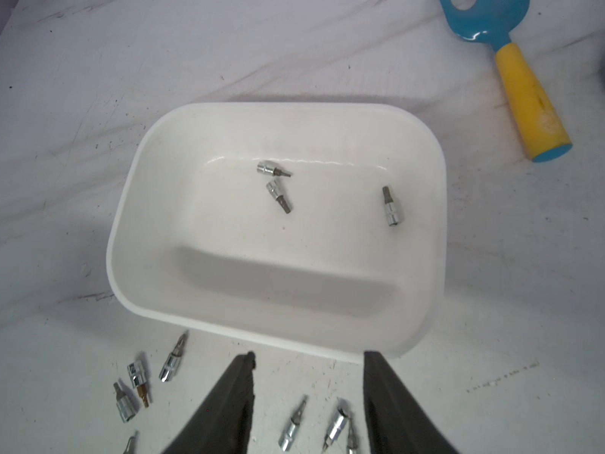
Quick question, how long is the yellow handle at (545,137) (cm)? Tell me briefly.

The longest visible dimension of the yellow handle at (545,137) is 10.3 cm.

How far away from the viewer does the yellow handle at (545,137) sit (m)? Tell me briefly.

The distance between the lens and the yellow handle at (545,137) is 0.200 m.

